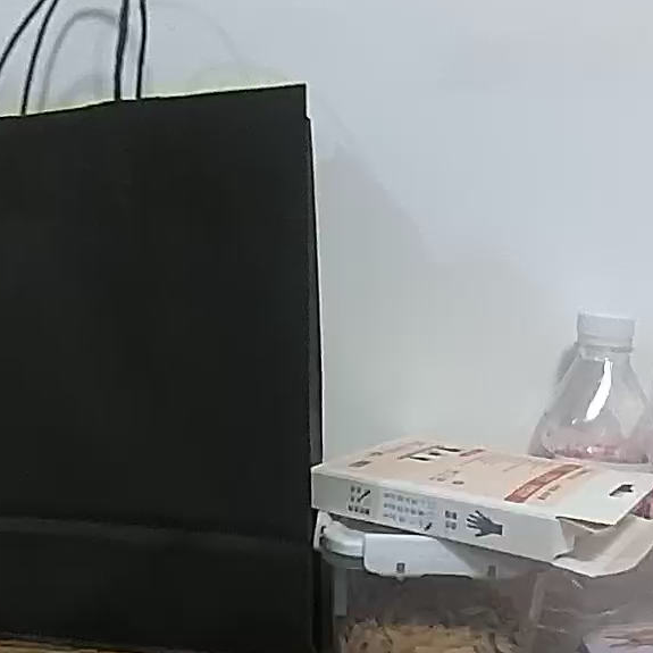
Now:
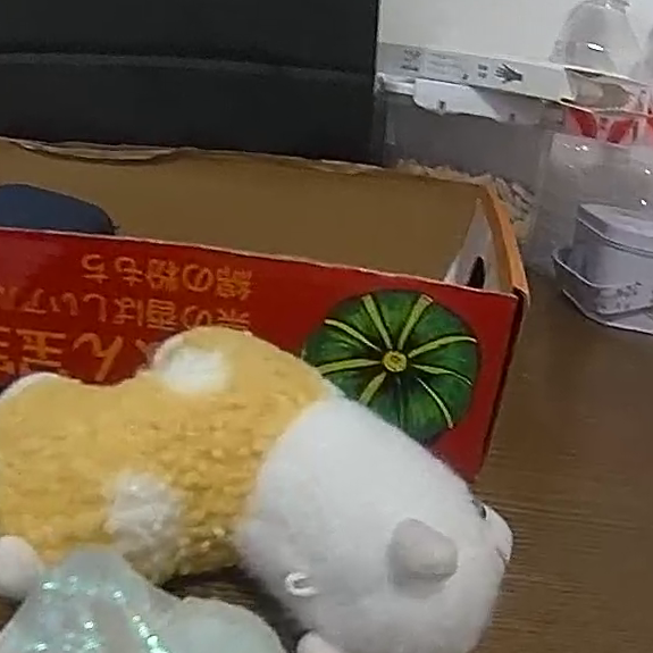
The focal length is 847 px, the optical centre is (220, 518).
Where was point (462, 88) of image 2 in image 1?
[426, 541]
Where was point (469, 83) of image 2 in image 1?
[434, 535]
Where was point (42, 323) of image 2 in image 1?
out of view
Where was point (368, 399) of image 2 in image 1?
out of view
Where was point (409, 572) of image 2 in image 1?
out of view
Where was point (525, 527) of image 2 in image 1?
out of view
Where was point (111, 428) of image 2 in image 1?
out of view
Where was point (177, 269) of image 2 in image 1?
out of view
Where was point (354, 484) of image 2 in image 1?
out of view
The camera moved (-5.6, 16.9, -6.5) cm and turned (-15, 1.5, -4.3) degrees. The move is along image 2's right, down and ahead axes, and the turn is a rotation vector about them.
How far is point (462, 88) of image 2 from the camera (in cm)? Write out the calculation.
Same point in image 1: (426, 541)
Lens distortion: too large to triangulate
Depth by eye ≈ 43.0 cm
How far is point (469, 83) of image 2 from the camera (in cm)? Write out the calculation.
Same point in image 1: (434, 535)
Lens distortion: too large to triangulate
Depth by eye ≈ 42.7 cm
